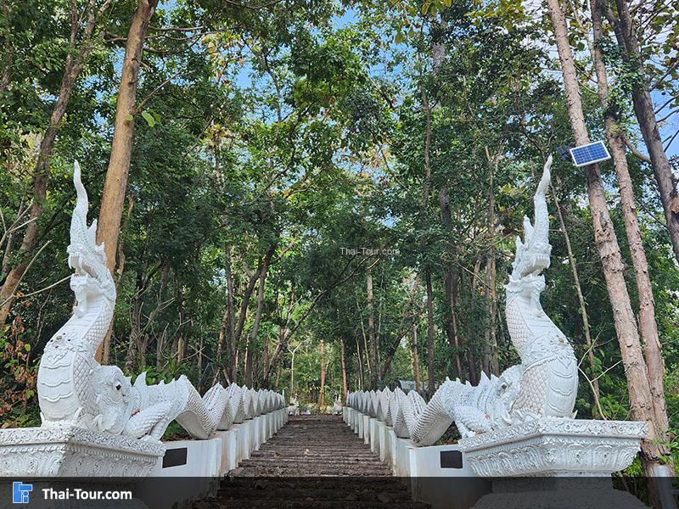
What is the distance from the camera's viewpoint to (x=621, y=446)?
273 cm

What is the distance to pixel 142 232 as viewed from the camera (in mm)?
11109

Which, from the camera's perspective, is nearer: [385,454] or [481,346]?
[385,454]

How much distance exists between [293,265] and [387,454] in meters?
8.78

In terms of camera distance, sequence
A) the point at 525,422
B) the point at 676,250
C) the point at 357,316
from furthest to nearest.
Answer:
the point at 357,316 > the point at 676,250 > the point at 525,422

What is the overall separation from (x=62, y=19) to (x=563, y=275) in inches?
431

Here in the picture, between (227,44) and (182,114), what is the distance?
2.08m

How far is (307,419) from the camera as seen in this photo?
18109 millimetres

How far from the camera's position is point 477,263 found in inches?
510

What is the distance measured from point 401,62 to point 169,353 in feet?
34.3

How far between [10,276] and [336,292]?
36.4 ft

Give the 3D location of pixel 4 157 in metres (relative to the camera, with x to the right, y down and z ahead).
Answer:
(-4.32, -1.25, 6.46)

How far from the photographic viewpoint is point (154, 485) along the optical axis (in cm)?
364

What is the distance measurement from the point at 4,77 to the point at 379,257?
9915mm

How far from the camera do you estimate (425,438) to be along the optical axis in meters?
4.88

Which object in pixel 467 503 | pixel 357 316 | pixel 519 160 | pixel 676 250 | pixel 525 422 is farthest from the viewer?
pixel 357 316

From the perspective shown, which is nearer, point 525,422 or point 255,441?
point 525,422

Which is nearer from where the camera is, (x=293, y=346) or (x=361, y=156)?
(x=361, y=156)

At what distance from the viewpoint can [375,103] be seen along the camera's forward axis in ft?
36.9

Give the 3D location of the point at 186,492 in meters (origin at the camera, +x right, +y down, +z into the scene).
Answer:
(-1.36, 2.11, 4.44)

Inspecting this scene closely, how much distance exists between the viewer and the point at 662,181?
274 inches

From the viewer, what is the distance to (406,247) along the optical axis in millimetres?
10156

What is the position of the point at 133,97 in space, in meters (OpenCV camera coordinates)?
(-2.73, -2.08, 6.63)
